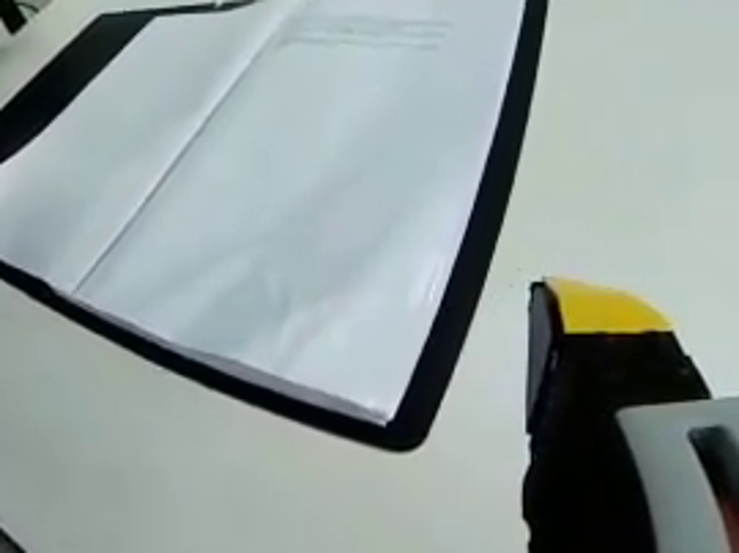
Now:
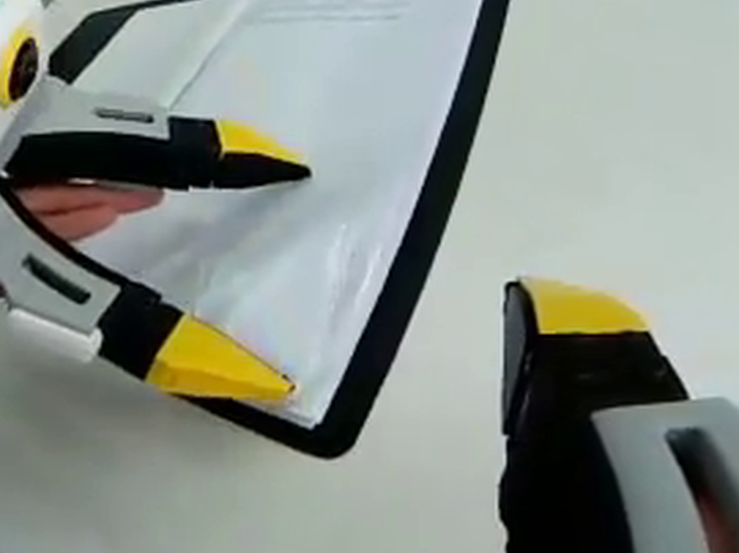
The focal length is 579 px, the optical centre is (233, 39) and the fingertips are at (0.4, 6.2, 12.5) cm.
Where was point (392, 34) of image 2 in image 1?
[431, 63]
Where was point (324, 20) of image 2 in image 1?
[362, 44]
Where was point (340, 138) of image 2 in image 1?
[385, 159]
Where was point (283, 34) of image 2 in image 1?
[322, 54]
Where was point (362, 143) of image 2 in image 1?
[410, 165]
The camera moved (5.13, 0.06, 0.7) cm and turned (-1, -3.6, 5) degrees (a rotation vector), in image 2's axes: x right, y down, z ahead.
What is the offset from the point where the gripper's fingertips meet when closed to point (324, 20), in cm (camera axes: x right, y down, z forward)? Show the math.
Same point in image 1: (362, 44)
Lens distortion: small
With the camera's turn undone = (362, 44) rotated by (1, 3.6, -5) degrees = (400, 21)
Shift in x = 400 - 324 = 76 px
Pixels from centre = 400 - 233 = 167 px
Depth = (focal length · move right - pixels from centre · move ahead) / shift = (579 · 5.13 - 167 · 0.7) / 76 = (2970.27 - 116.9) / 76 = 2853.37 / 76 = 37.5 cm
Right of the camera = (x - centre x) · depth / focal length = (324 - 233) · 37.5 / 579 = 5.9 cm
Down from the camera = (y - centre y) · depth / focal length = (20 - 39) · 37.5 / 579 = -1.2 cm
Offset = (right, down, depth) - fingertips = (5.9, -1.2, 37.5) - (0.4, 6.2, 12.5) = (5.5, -7.4, 25.0) cm
If I closed now, would that point be between the fingertips? no
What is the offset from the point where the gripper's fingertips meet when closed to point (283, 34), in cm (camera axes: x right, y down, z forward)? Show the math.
Same point in image 1: (322, 54)
Lens distortion: small
With the camera's turn undone = (322, 54) rotated by (1, 3.6, -5) degrees = (360, 35)
Shift in x = 360 - 283 = 77 px
Pixels from centre = 360 - 233 = 127 px
Depth = (focal length · move right - pixels from centre · move ahead) / shift = (579 · 5.13 - 127 · 0.7) / 77 = (2970.27 - 88.9) / 77 = 2881.37 / 77 = 37.4 cm
Right of the camera = (x - centre x) · depth / focal length = (283 - 233) · 37.4 / 579 = 3.2 cm
Down from the camera = (y - centre y) · depth / focal length = (34 - 39) · 37.4 / 579 = -0.3 cm
Offset = (right, down, depth) - fingertips = (3.2, -0.3, 37.4) - (0.4, 6.2, 12.5) = (2.8, -6.5, 24.9) cm
If I closed now, would that point be between the fingertips? no
